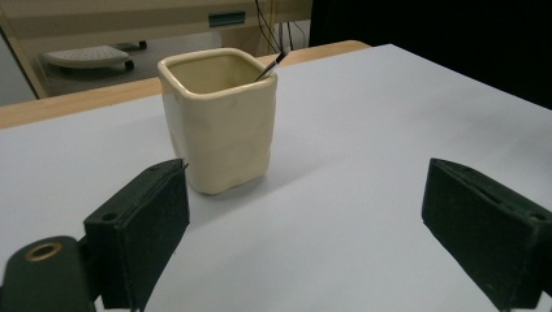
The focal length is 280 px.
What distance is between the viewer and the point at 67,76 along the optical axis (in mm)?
1615

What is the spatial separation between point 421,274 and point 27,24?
1458 millimetres

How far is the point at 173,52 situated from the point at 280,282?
2.100 m

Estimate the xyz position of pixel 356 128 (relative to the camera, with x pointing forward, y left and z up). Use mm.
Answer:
(377, -106, 38)

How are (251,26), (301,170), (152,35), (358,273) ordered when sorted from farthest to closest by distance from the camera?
(251,26), (152,35), (301,170), (358,273)

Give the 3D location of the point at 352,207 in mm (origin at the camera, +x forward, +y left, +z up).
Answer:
(272, -73, -49)

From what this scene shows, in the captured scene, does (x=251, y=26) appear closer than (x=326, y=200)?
No

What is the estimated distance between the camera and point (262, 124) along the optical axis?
9.39 inches

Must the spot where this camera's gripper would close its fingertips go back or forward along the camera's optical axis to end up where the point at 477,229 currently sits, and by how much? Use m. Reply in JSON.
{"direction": "back", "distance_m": 0.040}

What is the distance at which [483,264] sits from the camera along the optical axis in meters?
0.072

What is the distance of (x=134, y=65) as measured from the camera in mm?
1791

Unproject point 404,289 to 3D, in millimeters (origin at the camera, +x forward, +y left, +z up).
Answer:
(215, -98, -102)

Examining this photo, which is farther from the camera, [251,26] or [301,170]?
[251,26]

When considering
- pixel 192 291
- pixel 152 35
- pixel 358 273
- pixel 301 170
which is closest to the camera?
pixel 192 291

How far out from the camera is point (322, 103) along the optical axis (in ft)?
1.377

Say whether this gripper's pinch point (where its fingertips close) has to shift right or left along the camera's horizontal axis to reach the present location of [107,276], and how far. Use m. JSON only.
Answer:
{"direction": "left", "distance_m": 0.047}

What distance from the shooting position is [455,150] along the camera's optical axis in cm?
35.8

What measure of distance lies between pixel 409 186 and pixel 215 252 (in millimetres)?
210

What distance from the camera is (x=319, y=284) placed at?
0.213 metres

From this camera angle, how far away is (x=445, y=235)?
3.36 inches

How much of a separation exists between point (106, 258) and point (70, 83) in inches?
75.01

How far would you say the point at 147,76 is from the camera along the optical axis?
1.699m

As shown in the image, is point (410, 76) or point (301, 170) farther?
point (410, 76)

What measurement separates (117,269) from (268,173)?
23.7cm

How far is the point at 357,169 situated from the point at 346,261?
11.6 cm

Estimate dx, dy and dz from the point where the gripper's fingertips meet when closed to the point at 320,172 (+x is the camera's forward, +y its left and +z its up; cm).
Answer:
(19.2, -3.8, -1.0)

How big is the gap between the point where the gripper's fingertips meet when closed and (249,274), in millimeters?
133
